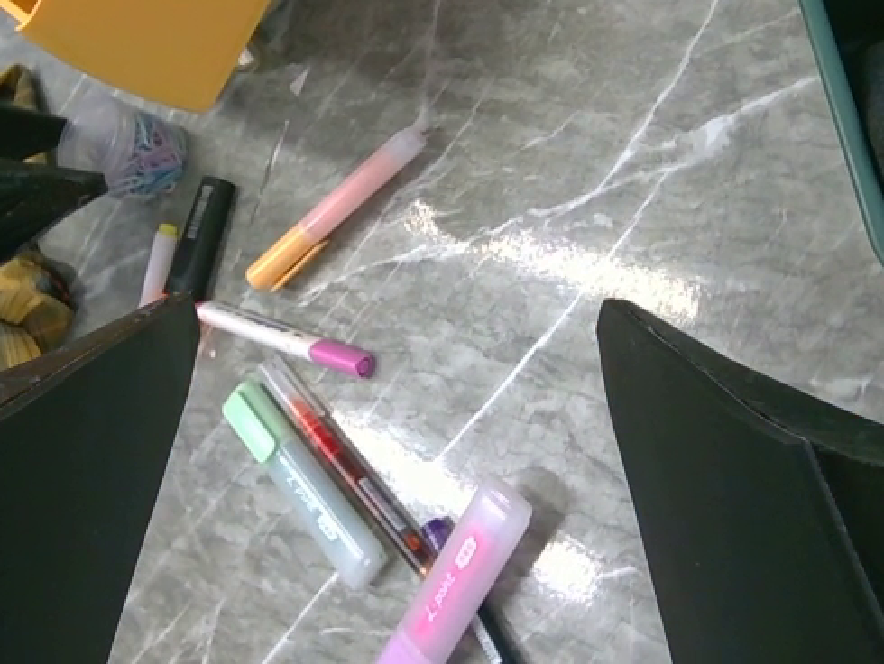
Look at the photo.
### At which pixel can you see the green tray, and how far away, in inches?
<836, 69>, 7.2 in

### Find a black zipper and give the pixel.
no black zipper in this image

